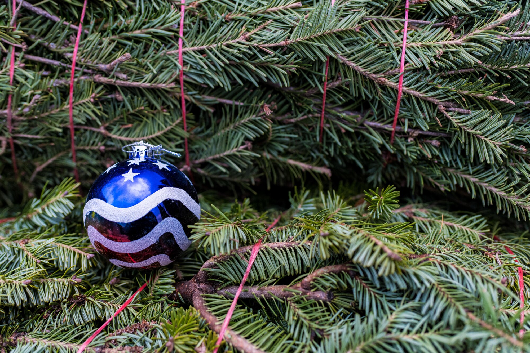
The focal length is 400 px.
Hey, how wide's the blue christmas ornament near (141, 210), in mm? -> Something like 84 mm.
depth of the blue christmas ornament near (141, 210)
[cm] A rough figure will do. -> Somewhere near 26 cm.
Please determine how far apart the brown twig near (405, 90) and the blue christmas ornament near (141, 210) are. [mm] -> The distance is about 214 mm.
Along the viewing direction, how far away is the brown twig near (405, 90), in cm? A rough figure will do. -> It's about 31 cm away.
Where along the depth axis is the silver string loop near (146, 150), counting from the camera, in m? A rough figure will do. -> The depth is 0.31 m.
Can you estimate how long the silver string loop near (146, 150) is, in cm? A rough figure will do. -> I'd guess 5 cm.
